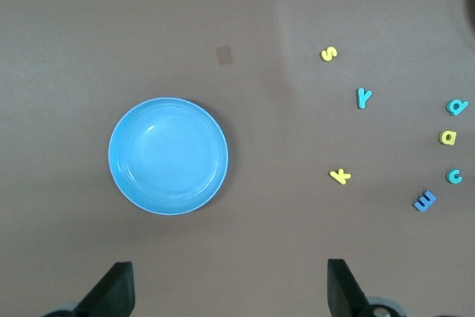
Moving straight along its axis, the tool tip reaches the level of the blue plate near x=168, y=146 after 40.4cm.
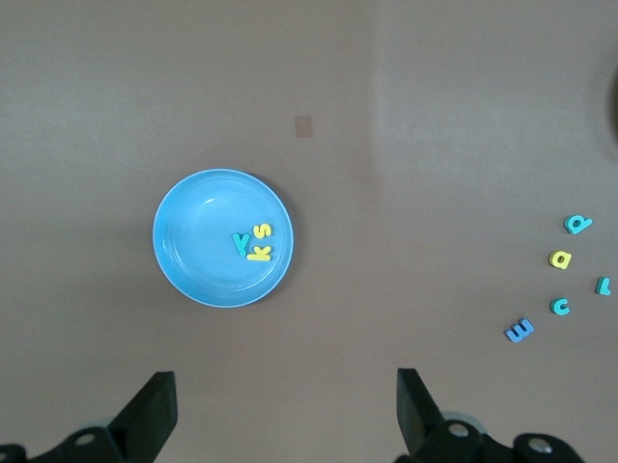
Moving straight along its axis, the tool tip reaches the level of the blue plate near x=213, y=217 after 38.3cm.
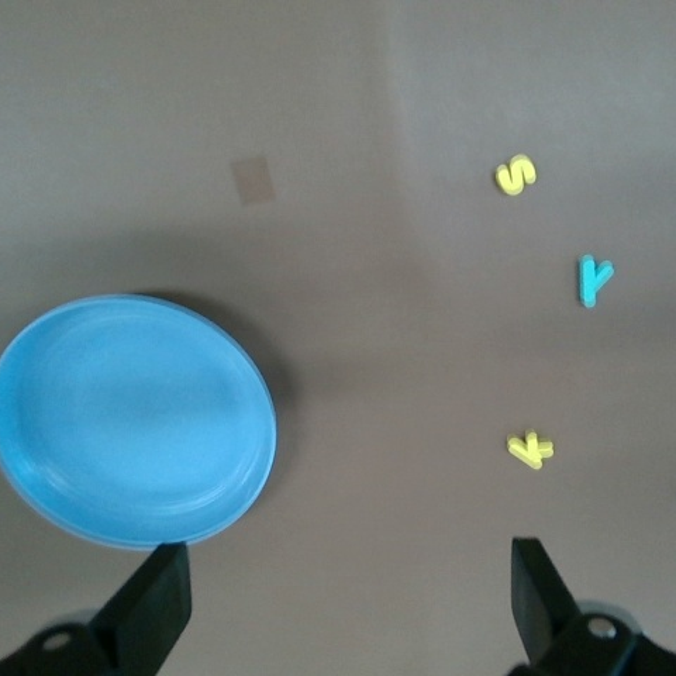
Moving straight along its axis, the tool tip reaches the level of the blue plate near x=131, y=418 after 24.3cm.
